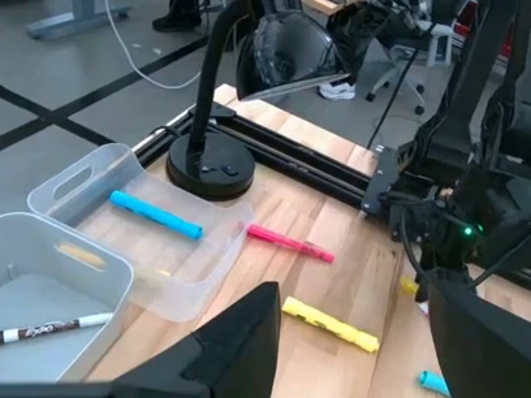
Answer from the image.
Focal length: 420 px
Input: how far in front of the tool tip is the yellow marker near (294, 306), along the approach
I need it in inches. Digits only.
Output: 13.2
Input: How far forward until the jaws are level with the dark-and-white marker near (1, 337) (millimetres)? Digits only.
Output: 219
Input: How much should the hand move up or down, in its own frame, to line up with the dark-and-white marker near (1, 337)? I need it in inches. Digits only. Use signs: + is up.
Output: -6.3
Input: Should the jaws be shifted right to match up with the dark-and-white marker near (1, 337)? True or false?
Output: false
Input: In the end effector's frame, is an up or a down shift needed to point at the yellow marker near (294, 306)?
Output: down
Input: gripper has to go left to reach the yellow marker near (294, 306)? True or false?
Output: true
